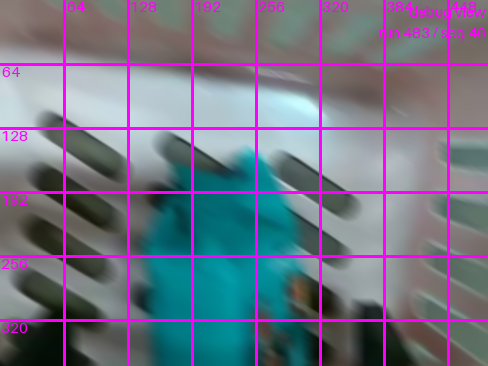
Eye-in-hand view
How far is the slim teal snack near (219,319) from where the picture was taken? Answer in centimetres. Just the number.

12.6

